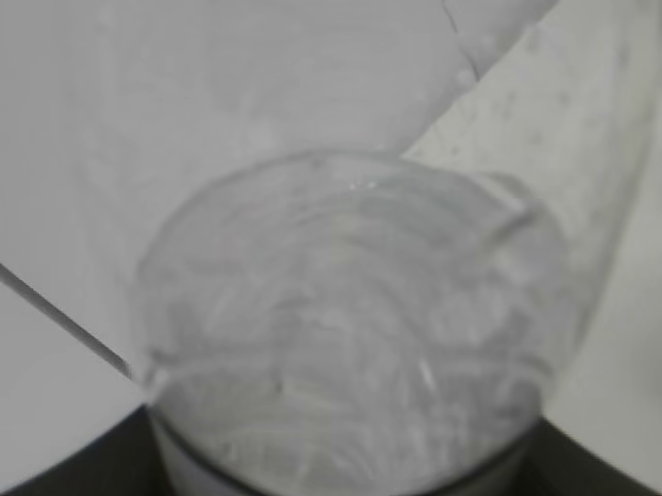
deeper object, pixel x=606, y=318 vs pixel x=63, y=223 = pixel x=63, y=223
